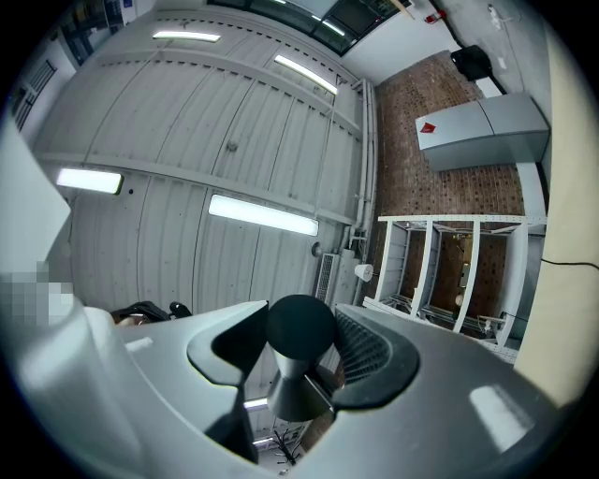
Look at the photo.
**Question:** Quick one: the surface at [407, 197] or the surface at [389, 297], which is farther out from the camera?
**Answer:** The surface at [407, 197]

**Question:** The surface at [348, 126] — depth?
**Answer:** Roughly 2.26m

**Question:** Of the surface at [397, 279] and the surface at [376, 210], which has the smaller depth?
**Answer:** The surface at [397, 279]

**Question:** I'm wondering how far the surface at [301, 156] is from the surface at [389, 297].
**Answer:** Roughly 2.27m

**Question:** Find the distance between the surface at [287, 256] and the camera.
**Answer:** Roughly 1.93m

